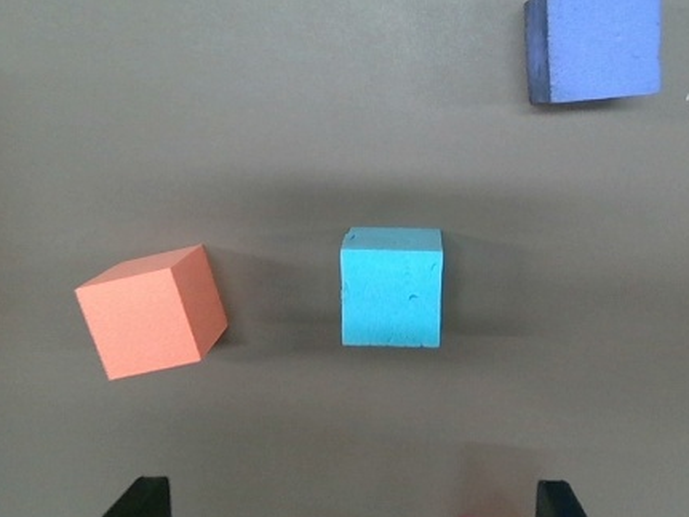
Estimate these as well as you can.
Relative to the camera, pixel x=520, y=372 sits at a depth of 42.9 cm.
From the lens, pixel x=459, y=453 is about 45.0 cm away.
The distance separating pixel x=290, y=104 and pixel x=493, y=407 is roughly 25.1 cm.
